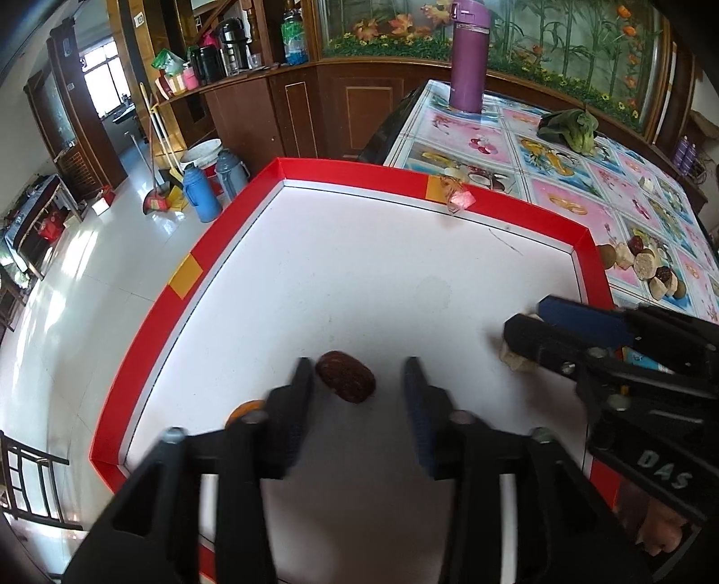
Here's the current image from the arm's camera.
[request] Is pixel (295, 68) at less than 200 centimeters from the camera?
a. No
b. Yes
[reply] b.
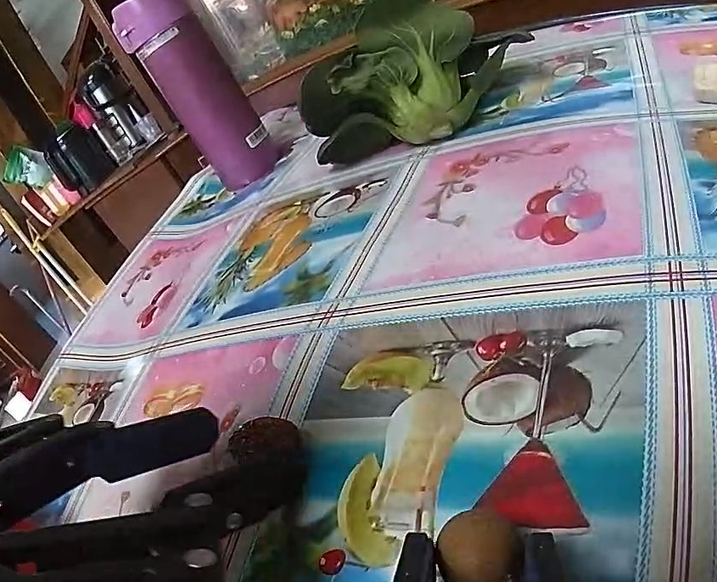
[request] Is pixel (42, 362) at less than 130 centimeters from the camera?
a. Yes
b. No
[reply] b.
